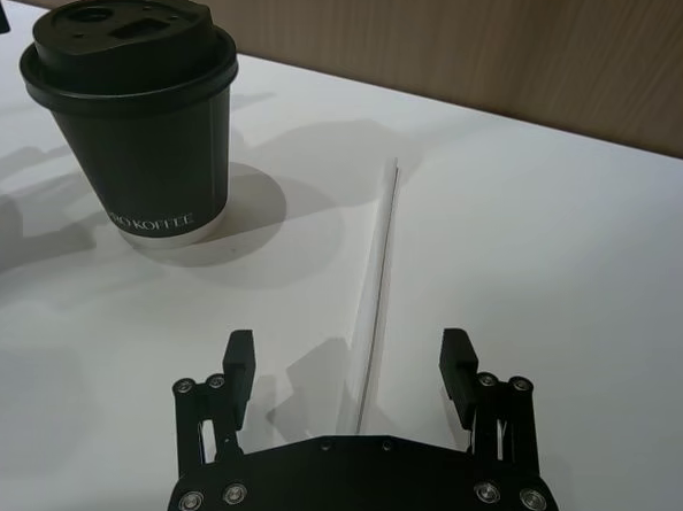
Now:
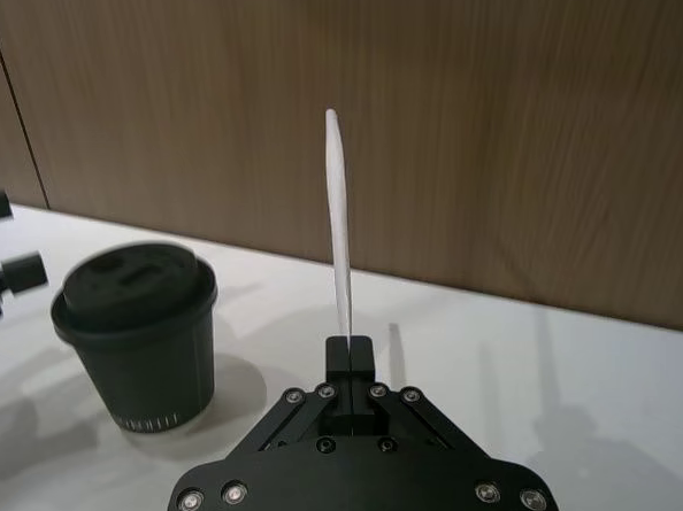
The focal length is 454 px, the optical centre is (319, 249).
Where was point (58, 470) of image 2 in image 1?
[52, 269]
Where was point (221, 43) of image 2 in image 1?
out of view
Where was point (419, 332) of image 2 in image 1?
[455, 154]
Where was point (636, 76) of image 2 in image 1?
out of view
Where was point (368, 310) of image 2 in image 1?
[396, 128]
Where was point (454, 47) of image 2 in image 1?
out of view
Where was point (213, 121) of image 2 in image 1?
out of view
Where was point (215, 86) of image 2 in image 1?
out of view
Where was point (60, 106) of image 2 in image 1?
out of view
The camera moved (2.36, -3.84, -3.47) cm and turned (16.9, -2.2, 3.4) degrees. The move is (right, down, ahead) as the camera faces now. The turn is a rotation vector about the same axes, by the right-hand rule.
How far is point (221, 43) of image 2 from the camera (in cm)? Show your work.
In image 1: out of view, so can't triangulate
Depth by eye ~ 40.2 cm
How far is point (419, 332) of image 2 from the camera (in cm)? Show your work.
In image 1: (455, 154)
Lens distortion: small
With the camera's turn undone = (455, 154) rotated by (-16.9, 2.2, -3.4) degrees = (469, 281)
Disparity in y = 281 - 332 = -51 px
Pixels from centre = 281 - 249 = 32 px
Depth = (focal length * move down - pixels from centre * move ahead) / disparity = (454 * (-3.84) - 32 * (-3.47)) / (-51) = (-1743.36 - (-111.04)) / (-51) = -1632.32 / (-51) = 32.0 cm
